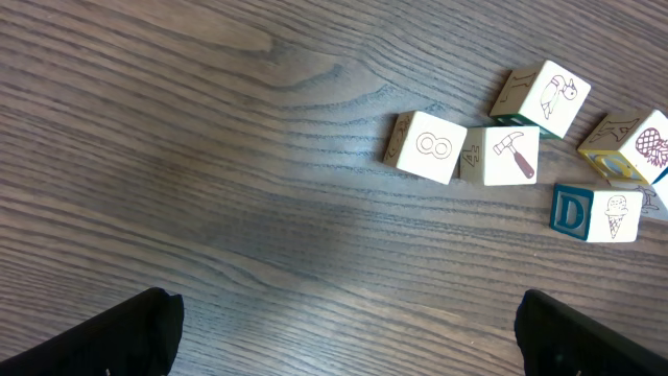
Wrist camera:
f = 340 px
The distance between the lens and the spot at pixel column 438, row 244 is 8 in.
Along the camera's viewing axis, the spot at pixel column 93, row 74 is 7 in out.
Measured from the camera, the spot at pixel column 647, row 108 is 8 in away.
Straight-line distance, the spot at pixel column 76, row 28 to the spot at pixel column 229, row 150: 4 in.
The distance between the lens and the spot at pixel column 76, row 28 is 7 in.
